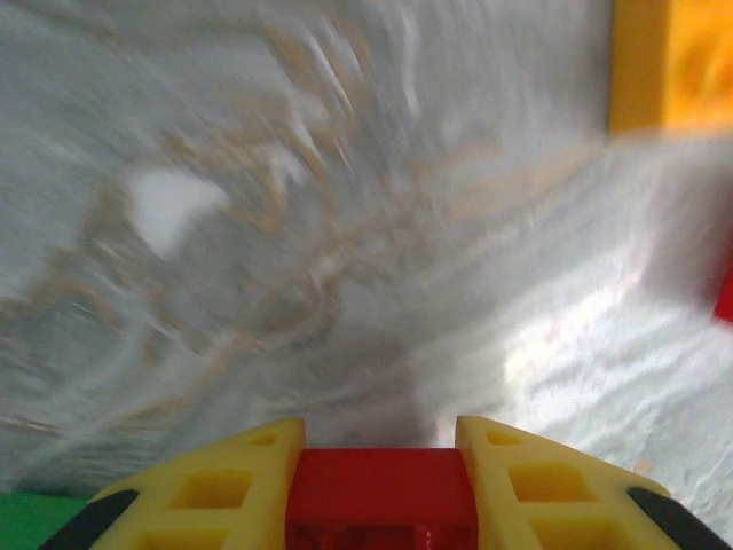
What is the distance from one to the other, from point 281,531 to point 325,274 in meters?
0.05

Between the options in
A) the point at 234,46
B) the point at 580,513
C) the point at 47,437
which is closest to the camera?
the point at 580,513

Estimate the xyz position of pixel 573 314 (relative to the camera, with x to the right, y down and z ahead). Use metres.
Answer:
(0.045, 0.009, 0.101)

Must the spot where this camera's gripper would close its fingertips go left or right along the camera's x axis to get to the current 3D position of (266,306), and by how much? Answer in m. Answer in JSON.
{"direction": "left", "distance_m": 0.025}

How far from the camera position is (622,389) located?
105 millimetres

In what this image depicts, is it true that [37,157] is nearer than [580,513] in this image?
No

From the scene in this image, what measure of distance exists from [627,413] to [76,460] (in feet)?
0.45

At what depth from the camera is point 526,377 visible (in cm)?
10.5

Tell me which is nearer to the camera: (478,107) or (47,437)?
(478,107)

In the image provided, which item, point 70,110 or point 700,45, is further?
point 70,110

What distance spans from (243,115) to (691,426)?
125 millimetres

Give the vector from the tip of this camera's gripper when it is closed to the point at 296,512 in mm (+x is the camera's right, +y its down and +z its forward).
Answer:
(-14, 5, -17)

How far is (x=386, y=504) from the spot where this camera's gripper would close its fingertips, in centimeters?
1.7

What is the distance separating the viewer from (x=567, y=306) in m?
0.10

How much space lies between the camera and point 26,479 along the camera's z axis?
0.12 m

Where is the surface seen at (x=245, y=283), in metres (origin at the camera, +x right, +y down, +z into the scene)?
(-0.028, 0.002, 0.101)

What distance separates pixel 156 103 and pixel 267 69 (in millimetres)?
25

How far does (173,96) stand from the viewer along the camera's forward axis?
93 mm

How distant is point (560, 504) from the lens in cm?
5.9

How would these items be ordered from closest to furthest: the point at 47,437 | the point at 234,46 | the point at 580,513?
the point at 580,513 < the point at 234,46 < the point at 47,437

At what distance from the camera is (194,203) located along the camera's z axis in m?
0.10

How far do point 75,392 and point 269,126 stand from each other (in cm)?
8.0

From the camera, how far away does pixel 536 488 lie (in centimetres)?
7.0

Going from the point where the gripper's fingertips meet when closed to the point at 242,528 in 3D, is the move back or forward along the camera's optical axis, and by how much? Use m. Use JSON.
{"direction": "back", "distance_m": 0.035}

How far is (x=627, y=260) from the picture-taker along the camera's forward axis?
9.8 cm

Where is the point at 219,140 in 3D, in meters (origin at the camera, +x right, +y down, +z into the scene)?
(-0.032, -0.028, 0.094)

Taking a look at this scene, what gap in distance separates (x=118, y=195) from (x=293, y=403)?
62 millimetres
